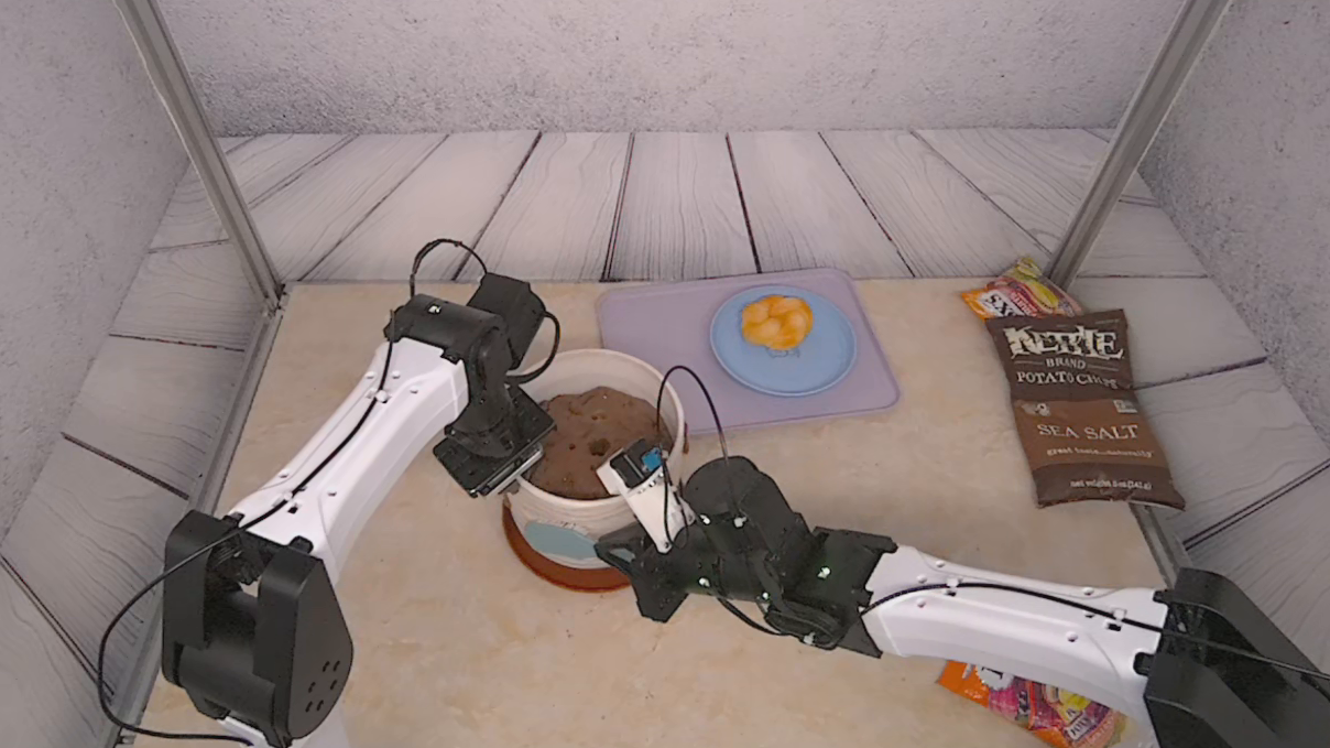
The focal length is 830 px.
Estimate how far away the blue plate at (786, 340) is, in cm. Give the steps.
Endpoints: (712, 340), (859, 340)
True span ≈ 19.9 cm
Span in pixels = 859 − 712 = 147 px
Depth = focal length × true span / span in pixels = 830 × 19.9 / 147 = 112.4 cm
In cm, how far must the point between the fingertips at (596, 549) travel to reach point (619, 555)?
2.5
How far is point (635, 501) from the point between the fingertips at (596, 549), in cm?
10.8
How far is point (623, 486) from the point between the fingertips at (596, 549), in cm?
11.3
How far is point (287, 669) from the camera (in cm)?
45.7
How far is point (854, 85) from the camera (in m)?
1.028
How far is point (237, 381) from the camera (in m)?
1.189
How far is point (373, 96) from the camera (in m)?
1.042
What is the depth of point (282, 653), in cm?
45.4
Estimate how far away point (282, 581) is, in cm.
44.8
